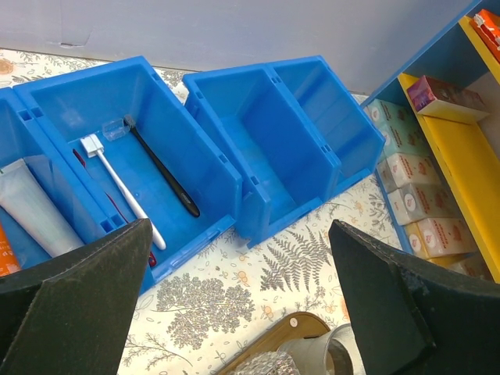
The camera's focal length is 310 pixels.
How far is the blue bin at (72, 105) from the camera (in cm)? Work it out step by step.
Actual size ≈ 24.4 cm
Edge pixels: (86, 69), (201, 248)
Size in pixels = √((201 − 86)² + (248 − 69)²) = 213 px
Depth = focal length × actual size / size in pixels = 310 × 24.4 / 213 = 35.5 cm
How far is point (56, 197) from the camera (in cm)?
33.3
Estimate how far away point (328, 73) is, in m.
0.567
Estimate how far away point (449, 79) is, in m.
0.654
